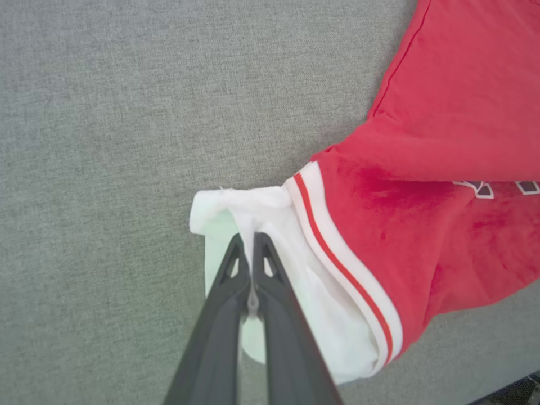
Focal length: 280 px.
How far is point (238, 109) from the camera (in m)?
0.155
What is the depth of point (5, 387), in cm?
12.2
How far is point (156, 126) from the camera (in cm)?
14.8
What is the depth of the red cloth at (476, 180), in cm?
16.8
